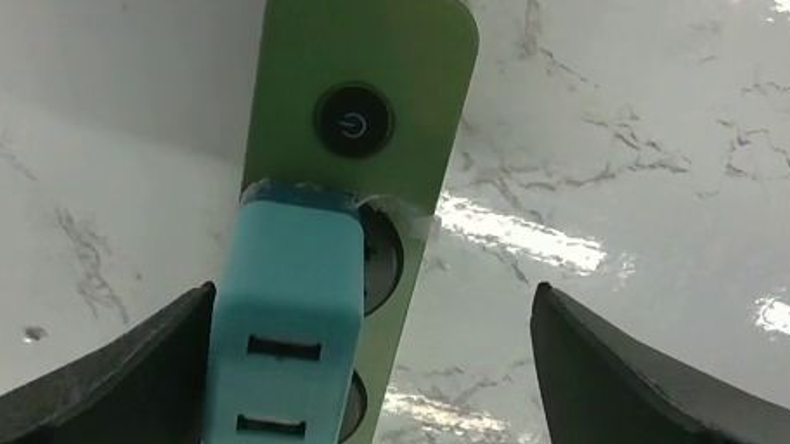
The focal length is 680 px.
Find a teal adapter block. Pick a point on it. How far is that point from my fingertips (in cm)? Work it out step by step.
Where the fingertips would meet: at (374, 304), depth ~ 14.9 cm
Teal adapter block: at (288, 311), depth ~ 11.9 cm
Ahead = object depth - fingertip depth = 11.9 - 14.9 = -3.0 cm
Right of the fingertips ~ -1.5 cm
Down from the fingertips ~ -0.3 cm
Total distance = sqrt(ahead**2 + right**2 + down**2) = sqrt((-3.0)**2 + (-1.5)**2 + (-0.3)**2) = 3.4 cm
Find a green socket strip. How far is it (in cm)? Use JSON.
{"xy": [342, 25], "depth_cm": 13.9}
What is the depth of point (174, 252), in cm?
19.7
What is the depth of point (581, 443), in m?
0.11
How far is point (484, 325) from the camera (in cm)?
20.5
